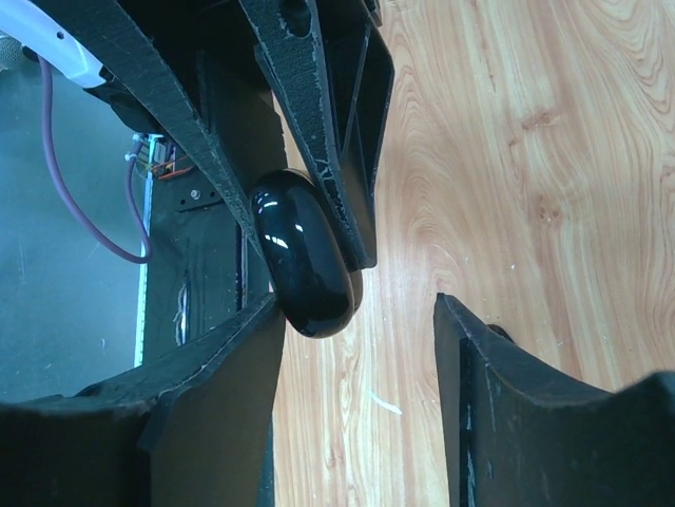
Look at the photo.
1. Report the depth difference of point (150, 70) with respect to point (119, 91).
-296 mm
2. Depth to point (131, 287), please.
537 mm
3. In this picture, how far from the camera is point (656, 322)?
325 mm
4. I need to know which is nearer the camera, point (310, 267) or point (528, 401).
Point (528, 401)
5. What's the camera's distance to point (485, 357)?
87 mm
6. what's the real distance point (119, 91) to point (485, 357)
437 mm
